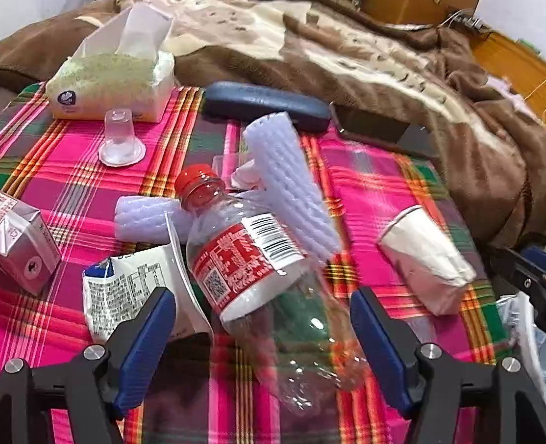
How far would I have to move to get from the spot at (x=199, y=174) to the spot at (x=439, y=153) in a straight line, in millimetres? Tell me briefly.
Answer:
Just about 582 mm.
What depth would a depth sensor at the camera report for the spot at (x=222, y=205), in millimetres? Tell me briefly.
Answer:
Around 160 mm.
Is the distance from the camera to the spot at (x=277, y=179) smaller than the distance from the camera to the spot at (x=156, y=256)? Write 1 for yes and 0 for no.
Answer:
0
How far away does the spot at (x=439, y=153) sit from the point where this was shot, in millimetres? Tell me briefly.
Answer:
About 577 mm from the camera.
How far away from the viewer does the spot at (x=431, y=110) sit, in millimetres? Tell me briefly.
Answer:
The spot at (x=431, y=110) sits about 595 mm away.
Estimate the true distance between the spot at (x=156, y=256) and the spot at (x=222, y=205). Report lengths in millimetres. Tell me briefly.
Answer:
roughly 44 mm
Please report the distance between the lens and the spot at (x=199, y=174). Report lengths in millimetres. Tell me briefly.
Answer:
Around 182 mm.
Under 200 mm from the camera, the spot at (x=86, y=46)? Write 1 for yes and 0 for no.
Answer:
0
